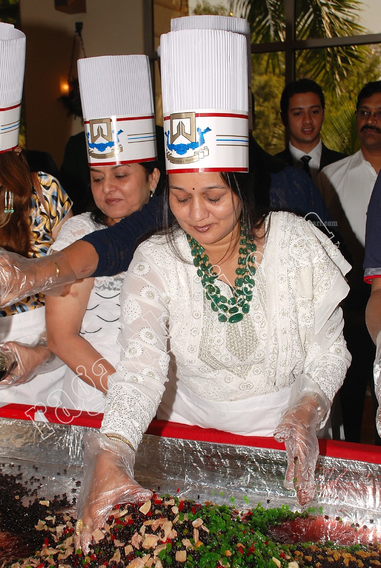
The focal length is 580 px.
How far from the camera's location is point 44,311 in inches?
77.9

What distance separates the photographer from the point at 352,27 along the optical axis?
13.8ft

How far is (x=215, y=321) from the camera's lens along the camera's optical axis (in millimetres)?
1462

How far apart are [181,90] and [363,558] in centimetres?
107

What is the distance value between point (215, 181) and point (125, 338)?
0.42 m

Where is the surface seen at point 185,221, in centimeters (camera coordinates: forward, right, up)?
(133, -1, 14)

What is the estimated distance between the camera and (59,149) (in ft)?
17.0

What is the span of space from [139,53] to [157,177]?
3.10 metres

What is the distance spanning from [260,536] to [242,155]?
0.84 metres

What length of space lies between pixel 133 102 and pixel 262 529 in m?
1.31

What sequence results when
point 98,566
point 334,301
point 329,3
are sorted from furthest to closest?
point 329,3
point 334,301
point 98,566

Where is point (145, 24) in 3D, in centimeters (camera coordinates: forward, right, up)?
(457, -36, 207)

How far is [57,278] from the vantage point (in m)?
1.56

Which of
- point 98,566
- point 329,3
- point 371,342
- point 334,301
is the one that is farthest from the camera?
point 329,3

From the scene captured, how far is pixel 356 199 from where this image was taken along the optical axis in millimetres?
3043

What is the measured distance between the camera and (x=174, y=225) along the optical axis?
152 cm

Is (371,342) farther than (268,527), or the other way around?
(371,342)

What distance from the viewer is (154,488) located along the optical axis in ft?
4.40

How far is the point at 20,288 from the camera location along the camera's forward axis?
1.46 m

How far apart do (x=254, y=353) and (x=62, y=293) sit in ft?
2.10

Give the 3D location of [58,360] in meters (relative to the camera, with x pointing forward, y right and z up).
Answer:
(1.94, -0.44, -0.26)

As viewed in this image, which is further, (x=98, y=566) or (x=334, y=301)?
(x=334, y=301)

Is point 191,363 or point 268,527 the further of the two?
point 191,363
